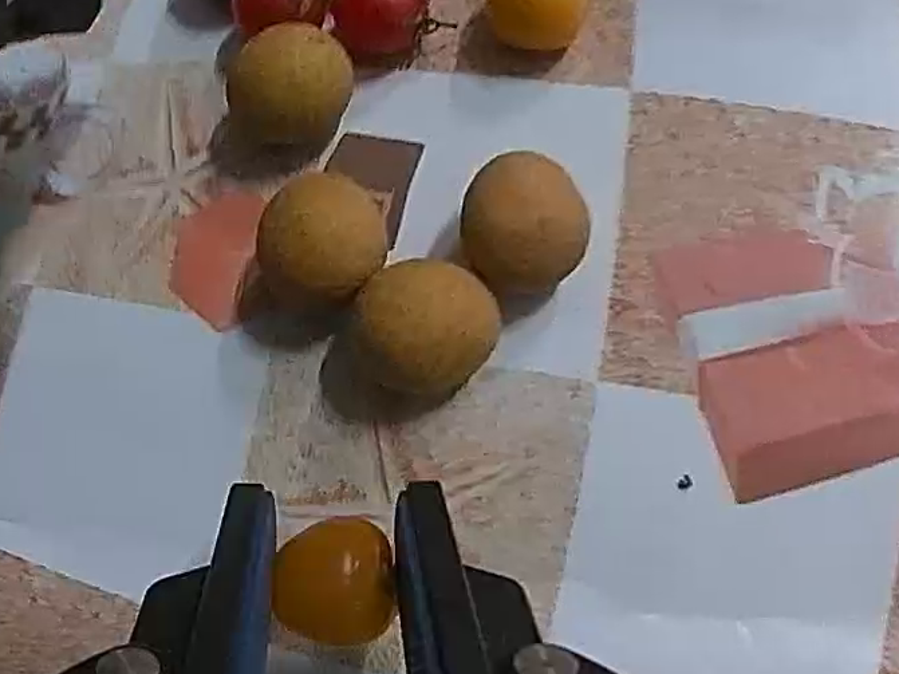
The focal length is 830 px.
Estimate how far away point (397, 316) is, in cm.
14.4
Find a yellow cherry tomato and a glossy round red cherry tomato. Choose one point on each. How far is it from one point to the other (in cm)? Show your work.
Yellow cherry tomato: at (331, 590), depth ≈ 10.6 cm
Glossy round red cherry tomato: at (375, 15), depth ≈ 17.3 cm
Difference in the image plane ≈ 10.2 cm
Depth difference = 17.3 − 10.6 = 6.7 cm
Distance = √(difference in the image plane² + depth difference²) = √(10.2² + 6.7²) = 12.2 cm
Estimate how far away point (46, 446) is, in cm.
18.1
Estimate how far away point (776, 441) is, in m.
0.138
